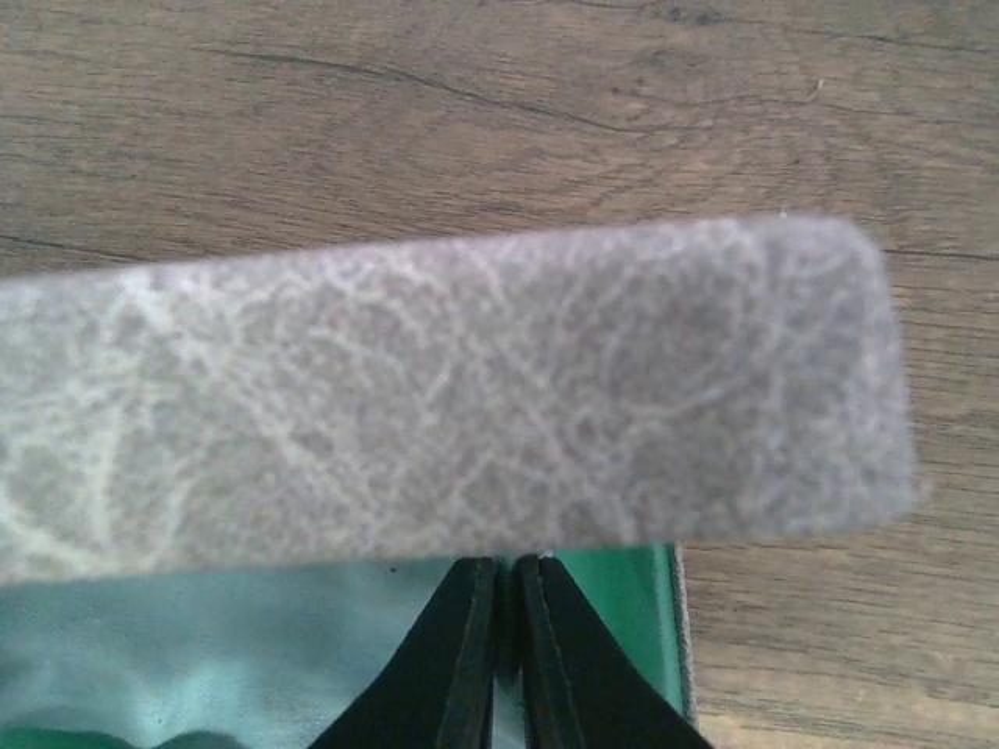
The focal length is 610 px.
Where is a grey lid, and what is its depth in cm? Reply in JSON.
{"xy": [455, 406], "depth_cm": 3.1}
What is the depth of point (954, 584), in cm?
11.0
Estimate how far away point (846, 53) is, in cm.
11.8
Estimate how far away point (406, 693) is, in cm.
5.7
